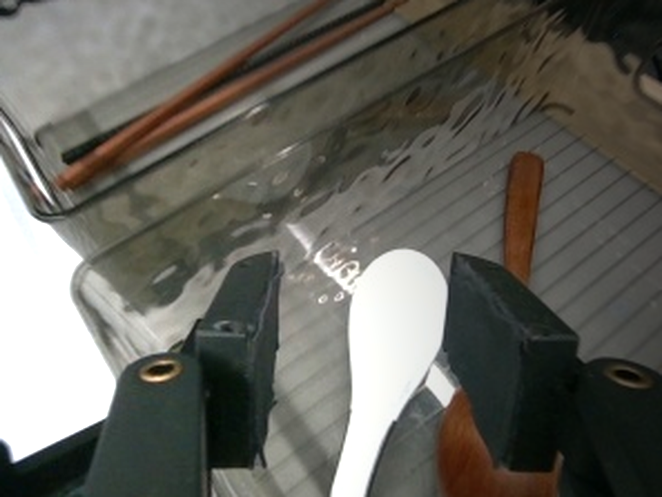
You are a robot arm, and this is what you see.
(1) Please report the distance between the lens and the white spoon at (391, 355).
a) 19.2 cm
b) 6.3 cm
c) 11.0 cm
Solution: a)
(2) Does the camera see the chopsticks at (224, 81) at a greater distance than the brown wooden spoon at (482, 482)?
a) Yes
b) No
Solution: a)
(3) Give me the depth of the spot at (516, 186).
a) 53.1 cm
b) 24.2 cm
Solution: b)
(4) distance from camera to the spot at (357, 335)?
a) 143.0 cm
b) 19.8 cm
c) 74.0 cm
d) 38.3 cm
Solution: b)
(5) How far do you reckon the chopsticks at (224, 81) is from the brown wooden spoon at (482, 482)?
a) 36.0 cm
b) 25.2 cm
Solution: b)
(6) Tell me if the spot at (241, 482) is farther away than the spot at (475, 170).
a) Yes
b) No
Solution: b)
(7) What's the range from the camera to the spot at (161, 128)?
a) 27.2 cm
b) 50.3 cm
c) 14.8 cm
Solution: a)
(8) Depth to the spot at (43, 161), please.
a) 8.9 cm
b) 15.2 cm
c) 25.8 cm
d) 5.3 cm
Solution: c)
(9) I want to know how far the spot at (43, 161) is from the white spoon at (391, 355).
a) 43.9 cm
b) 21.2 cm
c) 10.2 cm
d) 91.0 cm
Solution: b)
